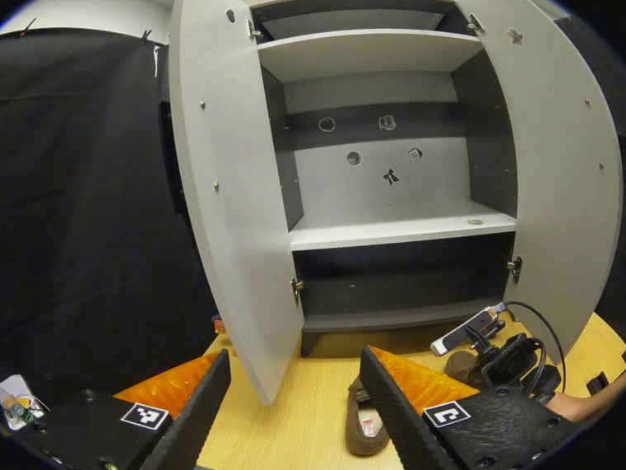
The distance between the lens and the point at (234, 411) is 0.382 m.
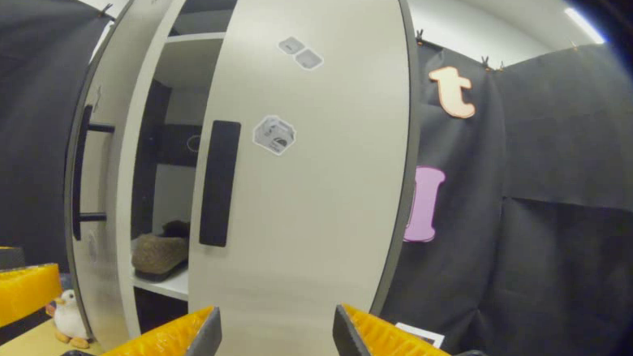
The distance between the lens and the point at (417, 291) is 0.956 m.
